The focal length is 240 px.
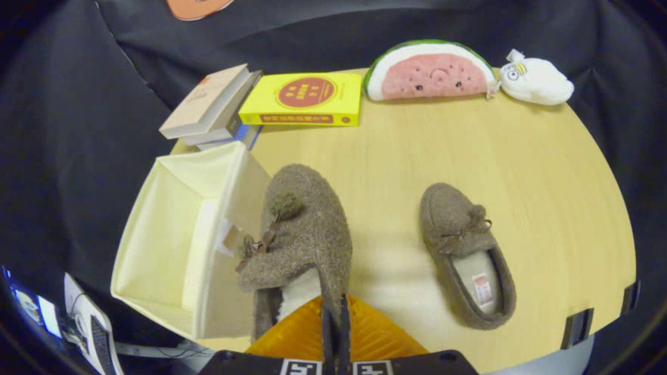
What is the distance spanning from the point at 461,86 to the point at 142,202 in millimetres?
672

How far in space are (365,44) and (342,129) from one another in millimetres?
432

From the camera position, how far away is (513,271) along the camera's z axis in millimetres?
261

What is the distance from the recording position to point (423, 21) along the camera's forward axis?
54.9 cm

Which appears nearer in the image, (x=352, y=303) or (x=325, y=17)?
(x=352, y=303)

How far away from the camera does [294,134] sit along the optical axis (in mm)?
521

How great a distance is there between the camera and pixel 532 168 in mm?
345

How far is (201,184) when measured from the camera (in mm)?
380

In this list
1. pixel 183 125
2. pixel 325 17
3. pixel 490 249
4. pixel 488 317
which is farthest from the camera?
pixel 325 17

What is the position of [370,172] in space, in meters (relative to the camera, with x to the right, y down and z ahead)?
(0.064, -0.031, 0.423)

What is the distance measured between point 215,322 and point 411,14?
919 mm

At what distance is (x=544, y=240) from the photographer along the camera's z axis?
26.9cm

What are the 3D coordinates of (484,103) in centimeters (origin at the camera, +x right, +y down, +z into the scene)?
(35.6, -23.0, 46.6)

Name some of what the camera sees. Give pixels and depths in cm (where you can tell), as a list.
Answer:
- fuzzy brown slipper (301, 237)
- wooden table (535, 161): 35.0 cm
- white plush (535, 82): 35.9 cm
- yellow book (302, 98): 51.0 cm
- watermelon plush (429, 72): 43.3 cm
- cream storage box (176, 244): 36.3 cm

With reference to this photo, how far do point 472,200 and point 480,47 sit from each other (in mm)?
690

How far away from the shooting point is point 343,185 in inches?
16.47

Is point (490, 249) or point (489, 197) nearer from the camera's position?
point (490, 249)

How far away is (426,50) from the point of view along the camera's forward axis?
0.416 m
